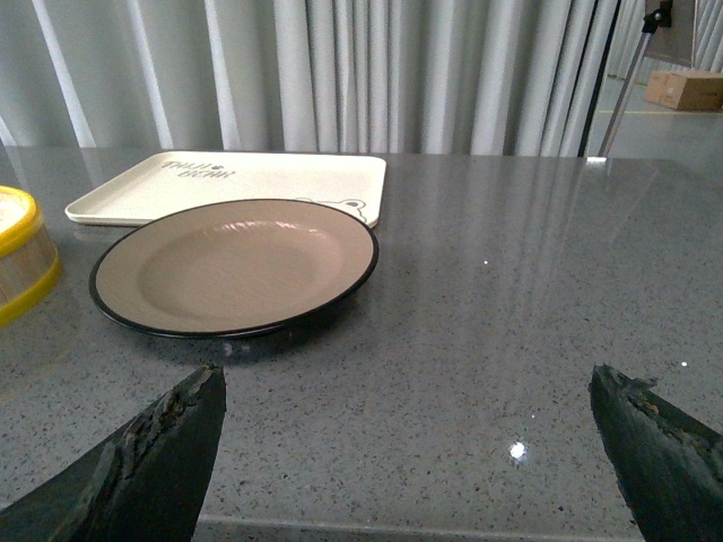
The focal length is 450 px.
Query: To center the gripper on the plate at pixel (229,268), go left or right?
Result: Left
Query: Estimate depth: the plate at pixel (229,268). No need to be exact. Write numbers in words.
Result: Sixteen inches
